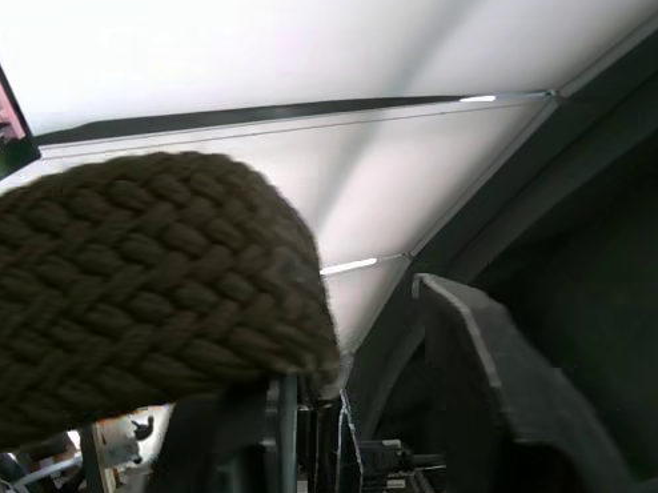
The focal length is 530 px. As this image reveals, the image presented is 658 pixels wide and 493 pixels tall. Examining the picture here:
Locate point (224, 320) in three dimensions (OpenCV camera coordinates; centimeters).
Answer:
(-1.3, 0.9, 6.6)

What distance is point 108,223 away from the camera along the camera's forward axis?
0.070 meters

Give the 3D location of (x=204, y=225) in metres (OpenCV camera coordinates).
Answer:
(-0.017, -0.003, 0.071)

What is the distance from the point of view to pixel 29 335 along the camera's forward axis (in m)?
0.067

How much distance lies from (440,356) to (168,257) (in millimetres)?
43

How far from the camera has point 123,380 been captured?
66 millimetres

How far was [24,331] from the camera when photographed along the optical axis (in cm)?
6.7

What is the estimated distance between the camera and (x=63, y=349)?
2.62 inches

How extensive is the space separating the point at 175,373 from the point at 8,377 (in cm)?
2.4

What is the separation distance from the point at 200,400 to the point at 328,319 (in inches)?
0.81

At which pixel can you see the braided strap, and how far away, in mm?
[92,303], 67 mm

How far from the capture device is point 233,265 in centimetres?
6.9

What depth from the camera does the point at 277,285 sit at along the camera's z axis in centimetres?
7.0

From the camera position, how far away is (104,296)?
6.7 cm
